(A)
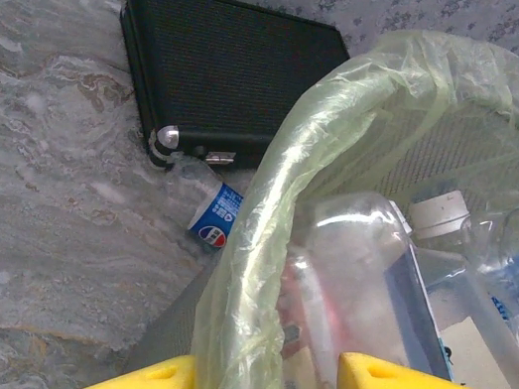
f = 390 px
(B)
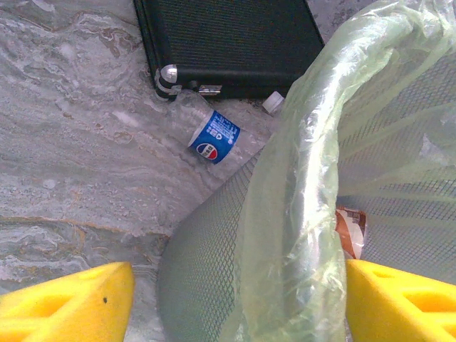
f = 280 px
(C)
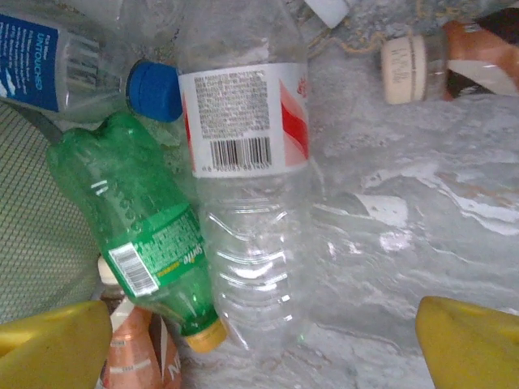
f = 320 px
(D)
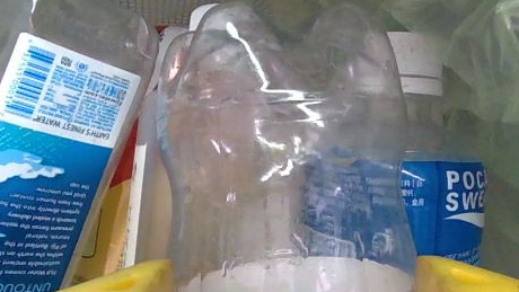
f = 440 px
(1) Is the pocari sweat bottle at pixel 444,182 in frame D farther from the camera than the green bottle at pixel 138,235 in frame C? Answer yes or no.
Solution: No
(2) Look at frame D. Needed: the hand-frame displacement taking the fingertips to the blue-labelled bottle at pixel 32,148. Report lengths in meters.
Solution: Left 0.085m; up 0.002m; forward 0.054m
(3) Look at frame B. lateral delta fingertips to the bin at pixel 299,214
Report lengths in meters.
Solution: Right 0.015m
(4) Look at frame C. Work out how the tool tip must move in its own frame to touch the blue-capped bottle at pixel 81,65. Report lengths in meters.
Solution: Left 0.092m; up 0.064m; forward 0.103m
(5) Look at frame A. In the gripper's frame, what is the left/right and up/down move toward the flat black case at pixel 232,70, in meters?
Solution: Left 0.041m; up 0.045m
